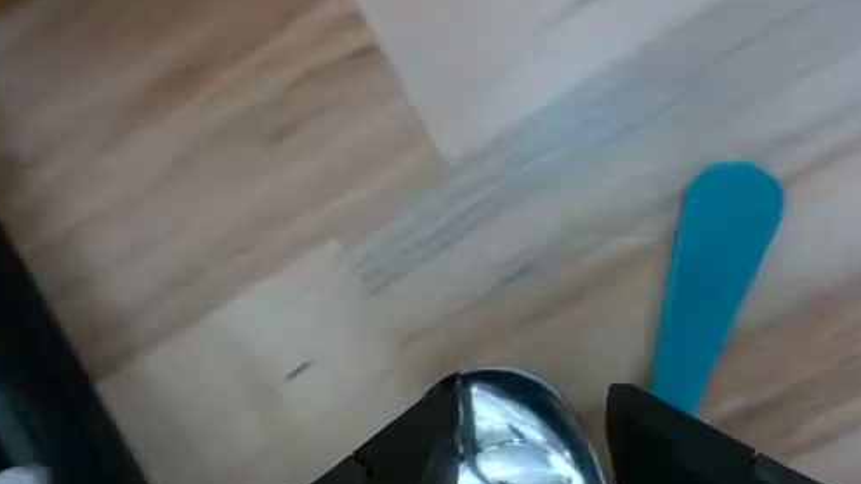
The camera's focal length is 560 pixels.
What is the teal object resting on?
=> a wooden surface
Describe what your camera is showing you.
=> A slightly blurry view of a patchwork wooden surface with a flat teal object with a rounded end on the right, a shiny rounded silver object between black gripper fingers at the bottom, and something black at the left edge.
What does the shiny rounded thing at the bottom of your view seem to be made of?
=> It seems to be made of polished metal.
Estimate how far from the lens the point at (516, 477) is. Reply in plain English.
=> The depth is 113 millimeters.
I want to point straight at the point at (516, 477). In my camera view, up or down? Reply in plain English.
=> Move down in the image.
